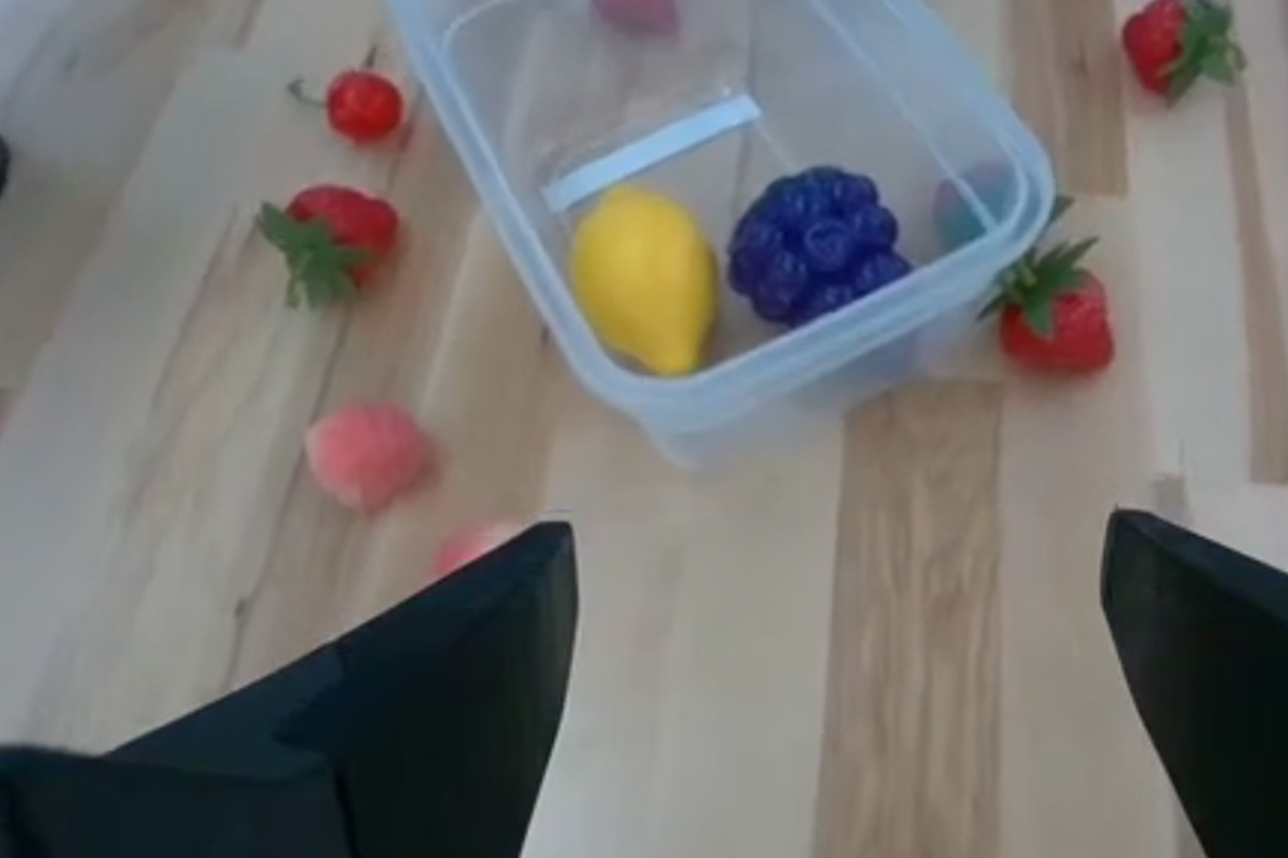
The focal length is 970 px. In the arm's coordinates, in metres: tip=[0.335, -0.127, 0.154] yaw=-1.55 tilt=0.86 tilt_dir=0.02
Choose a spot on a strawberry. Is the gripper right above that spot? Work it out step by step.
Strawberry: at (1176, 37)
Spot straight below the gripper: (784, 771)
Error right in the image ≈ 0.134 m
Error up in the image ≈ 0.225 m
Image right, in the arm's axes = (cos(yaw), sin(yaw)) = (cos(-1.55), sin(-1.55)) = (0.021, -1.000)
Image up, in the arm's axes = (-sin(yaw), cos(yaw)) = (1.000, 0.021)
Move = error right × image right + error up × image up = 0.134 × (0.021, -1.000) + 0.225 × (1.000, 0.021) = (0.228, -0.129) m
New position = tip + move = (0.335, -0.127) + (0.228, -0.129) = (0.563, -0.256) m
Length of the move = √(0.228² + (-0.129)²) = 0.262 m
Lined up (within 0.02 m)? 0.262 ≥ 0.02, so no
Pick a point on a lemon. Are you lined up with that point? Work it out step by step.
Lemon: at (639, 248)
Spot straight below the gripper: (784, 771)
Error right in the image ≈ -0.041 m
Error up in the image ≈ 0.134 m
Image right, in the arm's axes = (cos(yaw), sin(yaw)) = (cos(-1.55), sin(-1.55)) = (0.021, -1.000)
Image up, in the arm's axes = (-sin(yaw), cos(yaw)) = (1.000, 0.021)
Move = error right × image right + error up × image up = -0.041 × (0.021, -1.000) + 0.134 × (1.000, 0.021) = (0.133, 0.044) m
New position = tip + move = (0.335, -0.127) + (0.133, 0.044) = (0.468, -0.083) m
Length of the move = √(0.133² + 0.044²) = 0.140 m
Lined up (within 0.02 m)? 0.140 ≥ 0.02, so no
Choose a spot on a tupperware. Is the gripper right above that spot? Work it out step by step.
Tupperware: at (812, 72)
Spot straight below the gripper: (784, 771)
Error right in the image ≈ 0.011 m
Error up in the image ≈ 0.203 m
Image right, in the arm's axes = (cos(yaw), sin(yaw)) = (cos(-1.55), sin(-1.55)) = (0.021, -1.000)
Image up, in the arm's axes = (-sin(yaw), cos(yaw)) = (1.000, 0.021)
Move = error right × image right + error up × image up = 0.011 × (0.021, -1.000) + 0.203 × (1.000, 0.021) = (0.203, -0.007) m
New position = tip + move = (0.335, -0.127) + (0.203, -0.007) = (0.538, -0.134) m
Length of the move = √(0.203² + (-0.007)²) = 0.203 m
Lined up (within 0.02 m)? 0.203 ≥ 0.02, so no
